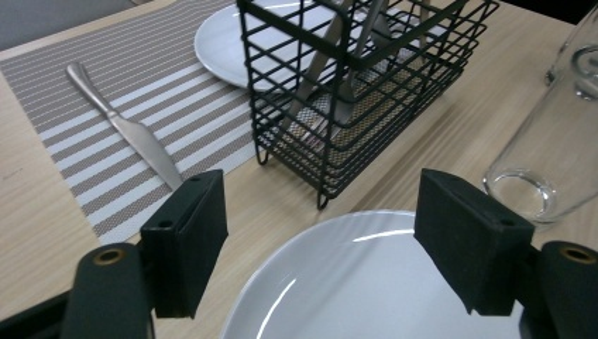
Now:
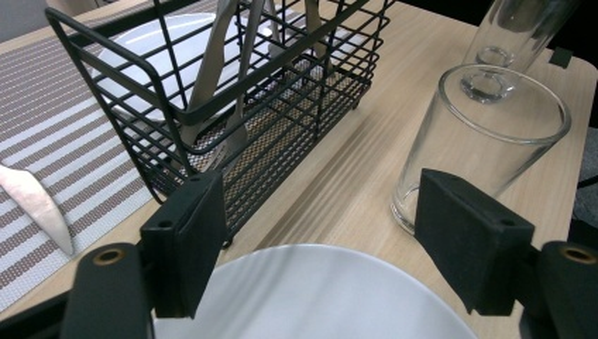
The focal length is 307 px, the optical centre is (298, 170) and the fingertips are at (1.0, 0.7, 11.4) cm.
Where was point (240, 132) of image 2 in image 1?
[350, 107]
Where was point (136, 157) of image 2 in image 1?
[255, 112]
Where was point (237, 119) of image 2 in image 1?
[348, 94]
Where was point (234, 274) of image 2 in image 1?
[330, 234]
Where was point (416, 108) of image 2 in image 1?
[504, 100]
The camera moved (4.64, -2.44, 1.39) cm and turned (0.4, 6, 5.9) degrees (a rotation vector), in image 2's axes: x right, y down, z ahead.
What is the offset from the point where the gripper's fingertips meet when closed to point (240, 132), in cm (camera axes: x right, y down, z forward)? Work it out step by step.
In image 1: (350, 107)
Lens distortion: small
Without the rotation = (350, 107) rotated by (-0.4, -6, -5.9) degrees = (311, 107)
Parallax in x = 311 − 240 = 71 px
Pixels from centre = 311 − 298 = 13 px
Depth = (focal length × move right − pixels from centre × move ahead) ÷ parallax = (307 × 4.64 − 13 × 1.39) ÷ 71 = (1424.48 − 18.07) ÷ 71 = 1406.41 ÷ 71 = 19.8 cm
Right of the camera = (x − centre x) × depth ÷ focal length = (240 − 298) × 19.8 ÷ 307 = -3.7 cm
Down from the camera = (y − centre y) × depth ÷ focal length = (132 − 170) × 19.8 ÷ 307 = -2.5 cm
Offset = (right, down, depth) − fingertips = (-3.7, -2.5, 19.8) − (1.0, 0.7, 11.4) = (-4.7, -3.2, 8.4) cm
If I closed now, would that point be between the fingertips? no
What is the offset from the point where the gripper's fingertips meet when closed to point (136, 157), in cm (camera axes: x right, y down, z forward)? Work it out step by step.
In image 1: (255, 112)
Lens distortion: small
Without the rotation = (255, 112) rotated by (-0.4, -6, -5.9) degrees = (216, 119)
Parallax in x = 216 − 136 = 80 px
Pixels from centre = 216 − 298 = -82 px
Depth = (focal length × move right − pixels from centre × move ahead) ÷ parallax = (307 × 4.64 − (-82) × 1.39) ÷ 80 = (1424.48 − (-113.98)) ÷ 80 = 1538.46 ÷ 80 = 19.2 cm
Right of the camera = (x − centre x) × depth ÷ focal length = (136 − 298) × 19.2 ÷ 307 = -10.1 cm
Down from the camera = (y − centre y) × depth ÷ focal length = (157 − 170) × 19.2 ÷ 307 = -0.8 cm
Offset = (right, down, depth) − fingertips = (-10.1, -0.8, 19.2) − (1.0, 0.7, 11.4) = (-11.1, -1.5, 7.8) cm
If I closed now, would that point be between the fingertips? no
